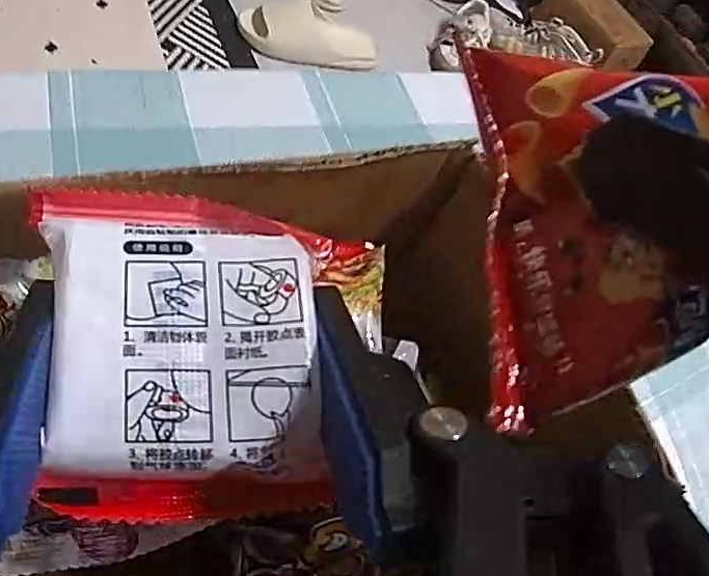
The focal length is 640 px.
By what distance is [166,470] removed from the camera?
96mm

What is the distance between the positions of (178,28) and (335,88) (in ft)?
2.85

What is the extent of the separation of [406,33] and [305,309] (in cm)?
148.4

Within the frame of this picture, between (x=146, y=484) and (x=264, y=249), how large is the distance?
0.148 ft

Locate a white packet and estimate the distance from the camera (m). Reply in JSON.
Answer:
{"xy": [178, 346], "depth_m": 0.101}

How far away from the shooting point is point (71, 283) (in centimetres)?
9.8

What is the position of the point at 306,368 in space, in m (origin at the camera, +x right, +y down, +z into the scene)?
(-0.008, 0.013, 0.106)

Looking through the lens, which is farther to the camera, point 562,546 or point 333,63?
point 333,63

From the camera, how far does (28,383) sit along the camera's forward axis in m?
0.09

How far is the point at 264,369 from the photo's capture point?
0.10 meters

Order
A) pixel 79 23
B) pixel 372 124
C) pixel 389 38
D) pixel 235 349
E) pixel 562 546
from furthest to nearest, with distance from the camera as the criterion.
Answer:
pixel 389 38 > pixel 79 23 > pixel 372 124 > pixel 235 349 > pixel 562 546

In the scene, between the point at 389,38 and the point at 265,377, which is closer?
the point at 265,377

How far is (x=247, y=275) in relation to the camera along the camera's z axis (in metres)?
0.11

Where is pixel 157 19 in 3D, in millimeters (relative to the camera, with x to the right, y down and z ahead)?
(-378, -526, 1133)

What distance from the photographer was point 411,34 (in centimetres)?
146.6

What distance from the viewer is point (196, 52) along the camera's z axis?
1124 mm

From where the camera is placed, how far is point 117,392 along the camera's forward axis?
0.312ft

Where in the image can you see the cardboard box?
(442,180)

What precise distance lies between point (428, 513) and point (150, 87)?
34.7cm
